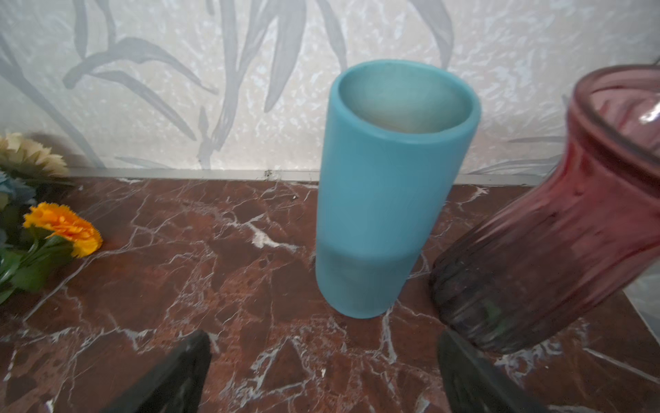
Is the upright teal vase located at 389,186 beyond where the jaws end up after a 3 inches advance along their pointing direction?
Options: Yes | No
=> No
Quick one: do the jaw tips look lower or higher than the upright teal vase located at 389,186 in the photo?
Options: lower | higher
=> lower
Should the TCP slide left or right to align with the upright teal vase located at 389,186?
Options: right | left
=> right
